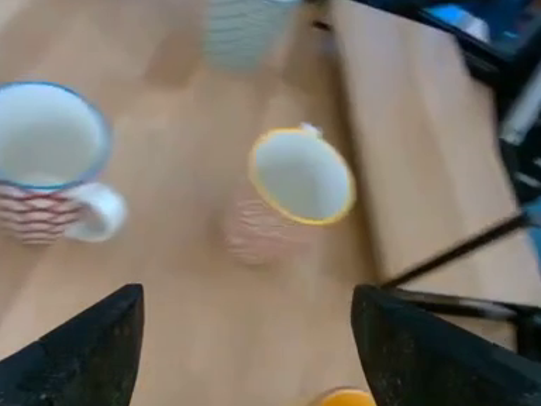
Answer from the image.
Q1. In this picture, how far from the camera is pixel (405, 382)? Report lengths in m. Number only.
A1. 0.085

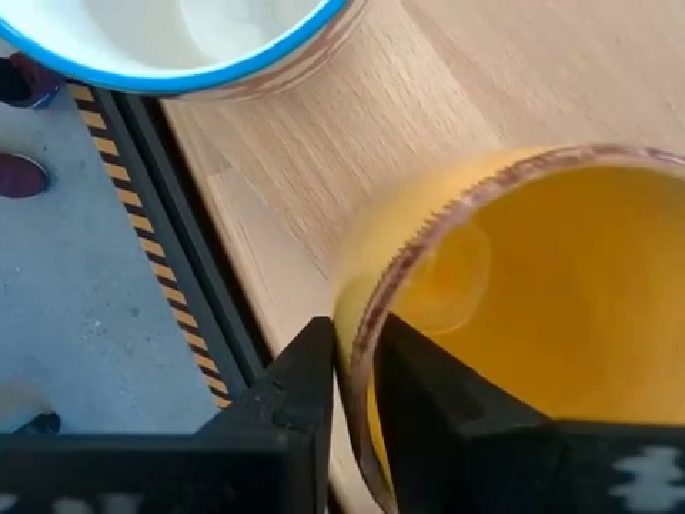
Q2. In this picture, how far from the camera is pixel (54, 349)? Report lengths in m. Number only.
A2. 1.132

